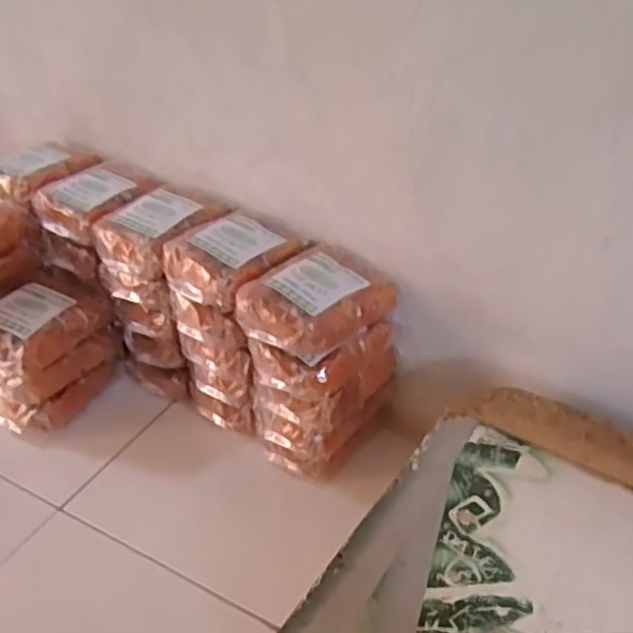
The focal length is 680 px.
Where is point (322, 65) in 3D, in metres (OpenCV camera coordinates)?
(0.008, -0.287, 0.827)

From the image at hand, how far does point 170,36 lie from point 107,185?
0.802 feet

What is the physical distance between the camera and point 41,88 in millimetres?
1236

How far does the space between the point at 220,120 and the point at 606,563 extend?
2.462 ft

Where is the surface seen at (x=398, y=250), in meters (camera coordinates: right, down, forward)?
(0.105, -0.080, 0.875)

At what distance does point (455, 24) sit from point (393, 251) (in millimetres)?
280

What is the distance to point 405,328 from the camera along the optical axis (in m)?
0.933

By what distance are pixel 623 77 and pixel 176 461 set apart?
2.502ft

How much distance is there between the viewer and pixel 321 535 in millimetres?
955

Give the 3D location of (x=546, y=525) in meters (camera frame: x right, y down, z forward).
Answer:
(0.241, 0.219, 0.682)

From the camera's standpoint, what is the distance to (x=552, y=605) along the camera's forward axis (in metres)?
0.618

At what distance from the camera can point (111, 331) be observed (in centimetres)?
110.8

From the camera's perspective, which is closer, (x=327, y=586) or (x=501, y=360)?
(x=327, y=586)

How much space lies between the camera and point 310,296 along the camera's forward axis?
2.716 feet

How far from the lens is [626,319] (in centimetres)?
71.3

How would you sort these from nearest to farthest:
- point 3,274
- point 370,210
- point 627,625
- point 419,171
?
point 627,625 → point 419,171 → point 370,210 → point 3,274

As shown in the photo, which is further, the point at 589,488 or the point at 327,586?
the point at 589,488

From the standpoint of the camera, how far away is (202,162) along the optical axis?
1.080 m

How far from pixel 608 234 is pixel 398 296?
11.52 inches

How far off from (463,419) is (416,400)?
0.186m

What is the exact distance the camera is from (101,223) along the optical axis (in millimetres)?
999

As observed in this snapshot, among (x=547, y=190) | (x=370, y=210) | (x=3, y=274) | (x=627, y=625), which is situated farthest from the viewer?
(x=3, y=274)

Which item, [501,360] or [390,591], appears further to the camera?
[501,360]
